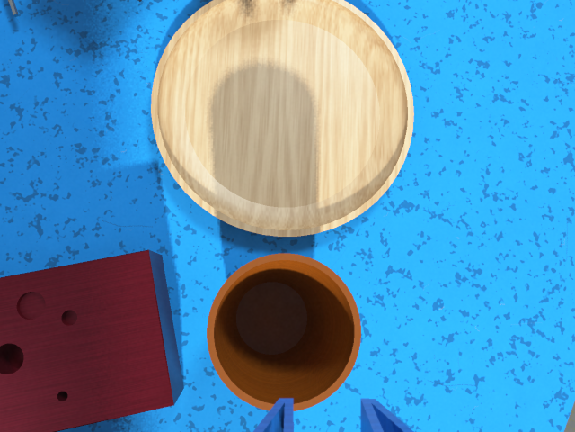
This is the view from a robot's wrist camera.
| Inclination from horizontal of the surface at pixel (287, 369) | 83 degrees |
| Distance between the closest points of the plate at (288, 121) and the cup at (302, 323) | 0.9 inches |
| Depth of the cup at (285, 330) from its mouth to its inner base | 3.6 inches |
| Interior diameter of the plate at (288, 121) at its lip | 6.2 inches |
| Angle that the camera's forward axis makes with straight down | 10 degrees |
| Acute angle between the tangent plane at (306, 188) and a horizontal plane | 0 degrees |
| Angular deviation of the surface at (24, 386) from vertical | 90 degrees |
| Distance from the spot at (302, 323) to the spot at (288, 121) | 5.1 inches |
